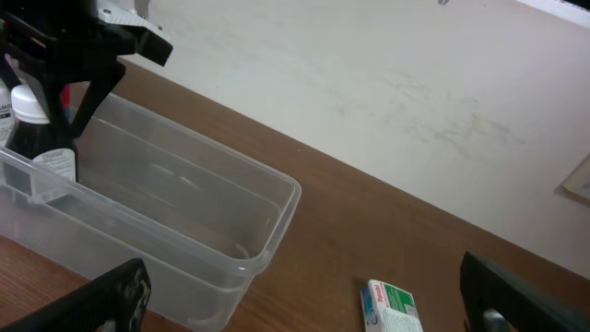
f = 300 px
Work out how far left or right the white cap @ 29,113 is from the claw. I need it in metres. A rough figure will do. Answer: 0.20m to the left.
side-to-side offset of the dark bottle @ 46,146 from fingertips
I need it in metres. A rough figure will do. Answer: 0.20m to the left.
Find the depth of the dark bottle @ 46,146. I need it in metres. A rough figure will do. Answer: About 0.24m.
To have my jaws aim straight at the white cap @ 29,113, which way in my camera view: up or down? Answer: Up.
